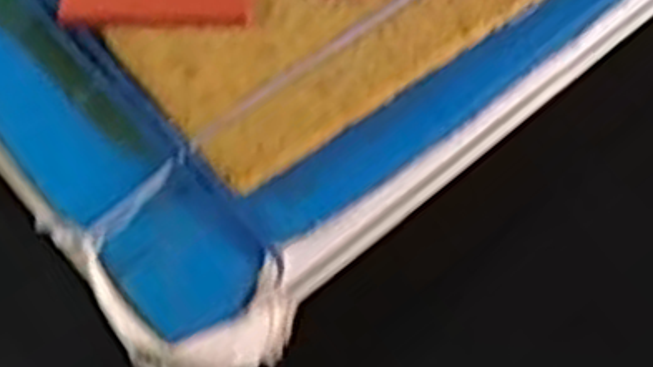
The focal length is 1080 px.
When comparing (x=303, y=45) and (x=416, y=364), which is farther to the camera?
(x=416, y=364)

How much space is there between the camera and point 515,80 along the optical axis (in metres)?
0.447

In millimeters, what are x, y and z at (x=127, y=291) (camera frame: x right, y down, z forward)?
(-72, 39, 403)

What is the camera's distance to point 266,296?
410 millimetres

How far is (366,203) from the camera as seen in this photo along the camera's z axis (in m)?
0.424

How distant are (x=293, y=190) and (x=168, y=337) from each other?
72 millimetres

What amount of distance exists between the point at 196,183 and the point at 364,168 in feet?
0.212

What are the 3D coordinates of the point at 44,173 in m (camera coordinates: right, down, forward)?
(-0.109, -0.004, 0.432)

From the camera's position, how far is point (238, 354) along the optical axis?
1.341ft

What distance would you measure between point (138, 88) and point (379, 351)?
15.6 cm

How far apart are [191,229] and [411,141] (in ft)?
0.305

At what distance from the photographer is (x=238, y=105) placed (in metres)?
0.425

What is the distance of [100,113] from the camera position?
436 mm

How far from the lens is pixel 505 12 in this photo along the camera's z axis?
442mm

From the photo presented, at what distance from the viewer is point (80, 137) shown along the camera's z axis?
43.5cm

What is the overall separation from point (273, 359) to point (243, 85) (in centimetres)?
10.7

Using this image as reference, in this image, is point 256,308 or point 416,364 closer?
point 256,308

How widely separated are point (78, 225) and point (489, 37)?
0.592 ft

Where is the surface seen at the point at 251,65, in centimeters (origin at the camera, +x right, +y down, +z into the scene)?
(-3.0, -4.7, 43.5)

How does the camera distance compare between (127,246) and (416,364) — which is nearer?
(127,246)

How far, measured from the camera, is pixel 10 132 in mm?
443
